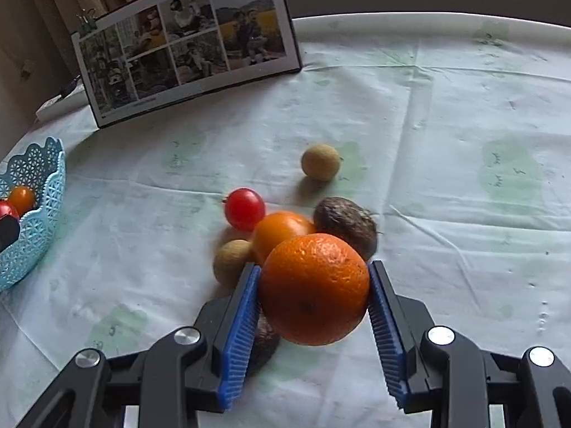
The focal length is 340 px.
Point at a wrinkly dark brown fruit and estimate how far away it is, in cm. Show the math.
Location: (339, 217)
Edges: (316, 205), (377, 242)
Span in pixels = √((377 − 316)² + (242 − 205)²) = 71 px
Physical span ≈ 3.6 cm
Depth = focal length × physical span / span in pixels = 340 × 3.6 / 71 = 17.2 cm
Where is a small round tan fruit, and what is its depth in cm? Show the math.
Location: (321, 162)
Edges: (303, 153), (338, 170)
Span in pixels = √((338 − 303)² + (170 − 153)²) = 39 px
Physical span ≈ 2.6 cm
Depth = focal length × physical span / span in pixels = 340 × 2.6 / 39 = 22.7 cm
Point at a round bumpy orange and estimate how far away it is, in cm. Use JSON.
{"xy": [315, 279], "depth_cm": 10.0}
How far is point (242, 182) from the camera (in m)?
0.255
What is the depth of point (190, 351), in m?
0.068
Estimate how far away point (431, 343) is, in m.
0.071
